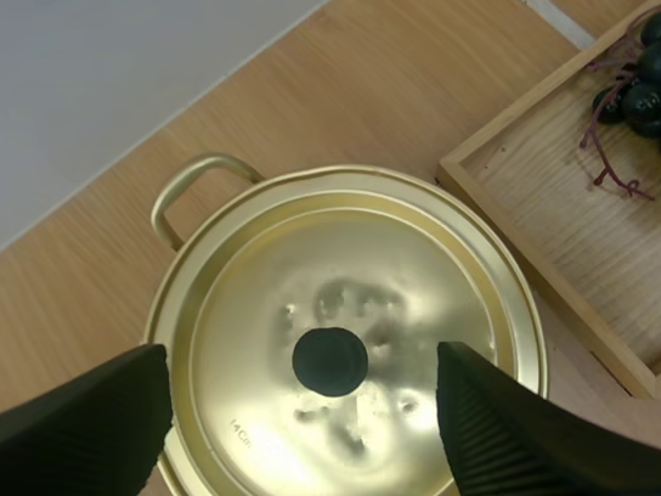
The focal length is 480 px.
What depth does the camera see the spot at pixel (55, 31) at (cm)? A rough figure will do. around 23 cm
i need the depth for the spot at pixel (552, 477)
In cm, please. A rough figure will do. around 6 cm
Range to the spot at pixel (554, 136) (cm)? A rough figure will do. around 27 cm
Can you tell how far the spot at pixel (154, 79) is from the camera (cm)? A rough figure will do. around 29 cm
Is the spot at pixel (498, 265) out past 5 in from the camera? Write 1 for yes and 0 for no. 1
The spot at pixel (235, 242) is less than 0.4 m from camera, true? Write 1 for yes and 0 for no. 1
